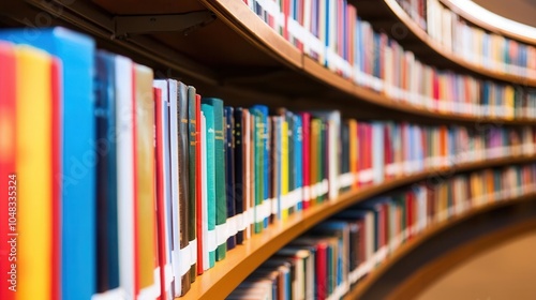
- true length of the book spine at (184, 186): 0.8 ft
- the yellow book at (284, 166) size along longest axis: 0.6 ft
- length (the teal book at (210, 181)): 0.7 ft
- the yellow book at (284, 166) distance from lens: 5.6 ft
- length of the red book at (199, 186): 0.7 ft
